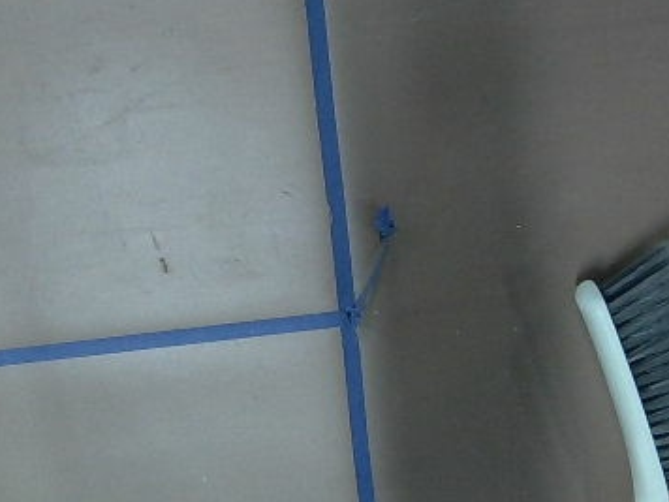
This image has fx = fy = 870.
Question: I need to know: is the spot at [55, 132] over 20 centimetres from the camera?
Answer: yes

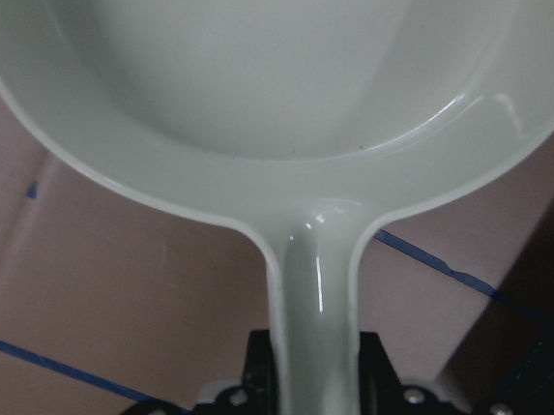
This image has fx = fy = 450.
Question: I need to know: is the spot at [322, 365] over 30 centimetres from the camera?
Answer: no

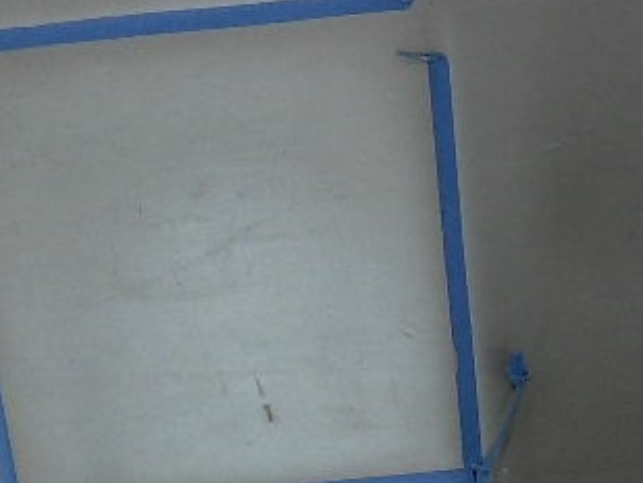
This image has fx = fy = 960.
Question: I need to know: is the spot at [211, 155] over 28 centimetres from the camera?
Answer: yes

